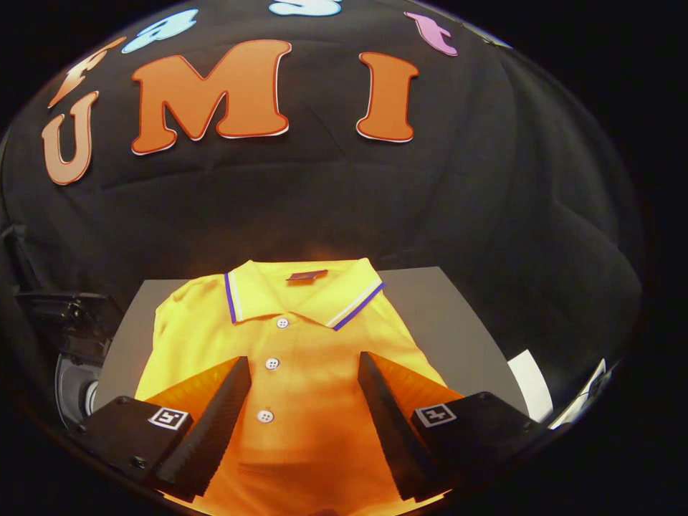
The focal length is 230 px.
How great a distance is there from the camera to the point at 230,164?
520 millimetres

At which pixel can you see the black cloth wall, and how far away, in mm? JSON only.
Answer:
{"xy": [300, 207], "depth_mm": 667}

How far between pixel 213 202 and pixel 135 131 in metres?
0.368

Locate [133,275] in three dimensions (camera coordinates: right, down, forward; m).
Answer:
(-0.756, 0.066, 0.600)

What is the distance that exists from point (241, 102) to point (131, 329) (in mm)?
606

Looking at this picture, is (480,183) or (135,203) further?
(480,183)

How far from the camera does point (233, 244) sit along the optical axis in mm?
667

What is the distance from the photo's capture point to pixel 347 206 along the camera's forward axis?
2.341 ft

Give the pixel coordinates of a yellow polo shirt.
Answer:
(300, 337)

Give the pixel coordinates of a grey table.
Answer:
(436,314)

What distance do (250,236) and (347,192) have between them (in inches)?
13.06

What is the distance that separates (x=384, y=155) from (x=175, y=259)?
76.4cm

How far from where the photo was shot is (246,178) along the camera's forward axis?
0.559 m

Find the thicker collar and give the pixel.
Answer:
[302, 290]

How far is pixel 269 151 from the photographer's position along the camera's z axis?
1.760ft

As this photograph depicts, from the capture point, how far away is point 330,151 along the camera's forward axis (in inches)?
23.22

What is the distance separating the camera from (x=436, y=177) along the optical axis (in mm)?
737

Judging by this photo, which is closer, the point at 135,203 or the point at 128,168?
the point at 128,168

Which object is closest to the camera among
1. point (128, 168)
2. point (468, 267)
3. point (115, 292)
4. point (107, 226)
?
point (128, 168)

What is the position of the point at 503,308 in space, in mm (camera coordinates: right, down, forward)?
(769, 254, 901)

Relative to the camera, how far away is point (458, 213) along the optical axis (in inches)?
33.77
